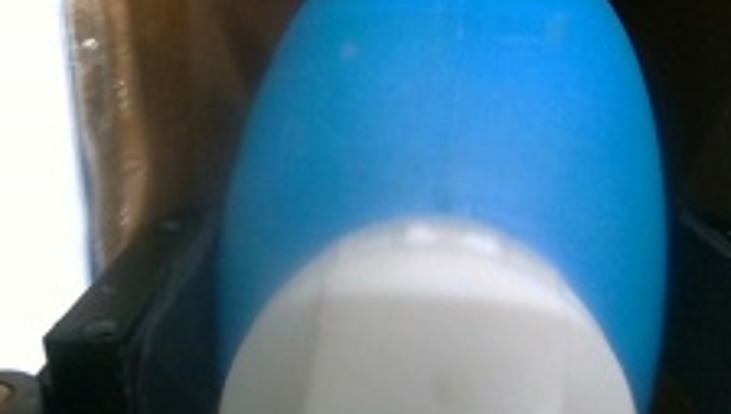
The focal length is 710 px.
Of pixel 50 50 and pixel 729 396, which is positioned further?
pixel 50 50

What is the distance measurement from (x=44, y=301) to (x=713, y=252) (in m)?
0.255

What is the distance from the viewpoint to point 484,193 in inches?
2.83

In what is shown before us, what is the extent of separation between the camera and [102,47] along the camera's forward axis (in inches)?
3.36

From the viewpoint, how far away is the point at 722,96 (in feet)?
0.410

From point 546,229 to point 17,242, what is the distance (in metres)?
0.251

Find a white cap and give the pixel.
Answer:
[442, 288]

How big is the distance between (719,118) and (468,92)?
67mm

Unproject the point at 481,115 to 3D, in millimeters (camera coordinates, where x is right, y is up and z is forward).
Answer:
(12, 10, 74)

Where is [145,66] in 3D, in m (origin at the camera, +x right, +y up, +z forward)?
(-0.029, 0.018, 0.093)

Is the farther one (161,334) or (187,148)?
(187,148)

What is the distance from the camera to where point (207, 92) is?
4.58 inches

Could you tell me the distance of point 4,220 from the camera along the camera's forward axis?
27.2 cm

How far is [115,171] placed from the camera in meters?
0.091

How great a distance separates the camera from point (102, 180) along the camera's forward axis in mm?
91

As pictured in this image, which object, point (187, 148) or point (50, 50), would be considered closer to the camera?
point (187, 148)

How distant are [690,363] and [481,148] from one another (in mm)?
42

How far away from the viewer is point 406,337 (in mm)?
63
